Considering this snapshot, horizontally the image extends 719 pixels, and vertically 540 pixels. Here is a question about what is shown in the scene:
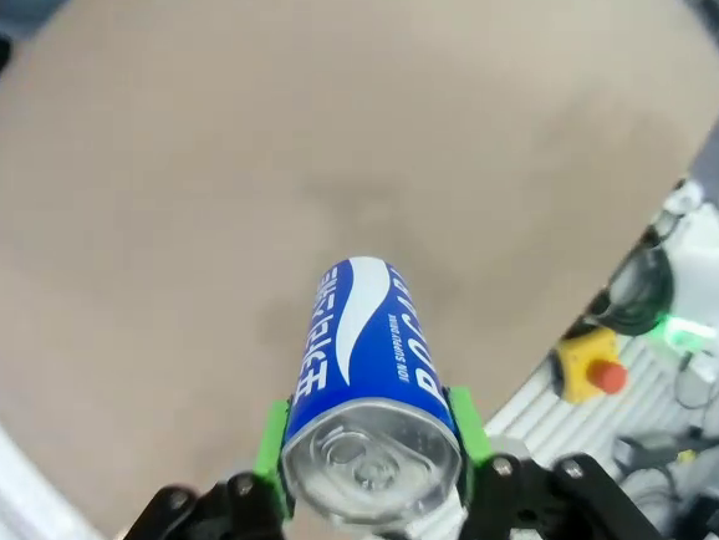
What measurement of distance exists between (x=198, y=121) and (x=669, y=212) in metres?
0.621

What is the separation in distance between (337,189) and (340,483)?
11.47 inches

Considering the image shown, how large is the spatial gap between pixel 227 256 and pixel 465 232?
20.8 cm

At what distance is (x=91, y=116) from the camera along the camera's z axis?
35.2 centimetres

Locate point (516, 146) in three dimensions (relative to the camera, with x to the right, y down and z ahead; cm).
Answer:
(14.7, -11.7, 39.4)

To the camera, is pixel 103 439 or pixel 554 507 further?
pixel 103 439

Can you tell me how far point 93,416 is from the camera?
1.165 feet

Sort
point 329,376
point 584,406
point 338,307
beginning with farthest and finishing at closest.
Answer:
1. point 584,406
2. point 338,307
3. point 329,376

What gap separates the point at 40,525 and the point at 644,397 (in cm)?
81.4

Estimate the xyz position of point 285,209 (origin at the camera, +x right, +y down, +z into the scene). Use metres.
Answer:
(-0.062, -0.051, 0.372)

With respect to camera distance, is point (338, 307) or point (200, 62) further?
point (200, 62)

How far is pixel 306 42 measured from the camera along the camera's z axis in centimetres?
37.2

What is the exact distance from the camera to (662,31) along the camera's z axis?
0.418 meters

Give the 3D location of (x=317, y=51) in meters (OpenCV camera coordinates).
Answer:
(-0.037, -0.197, 0.373)

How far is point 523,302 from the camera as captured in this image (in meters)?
0.396

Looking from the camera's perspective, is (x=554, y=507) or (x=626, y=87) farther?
(x=626, y=87)

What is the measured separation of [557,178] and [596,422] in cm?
37.4

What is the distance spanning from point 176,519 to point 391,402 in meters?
0.062

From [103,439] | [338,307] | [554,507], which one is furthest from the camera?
[103,439]

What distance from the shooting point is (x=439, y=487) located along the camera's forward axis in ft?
0.384

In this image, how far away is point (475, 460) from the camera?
10.4cm

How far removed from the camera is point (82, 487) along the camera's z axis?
353 mm

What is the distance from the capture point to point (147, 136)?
0.358 m
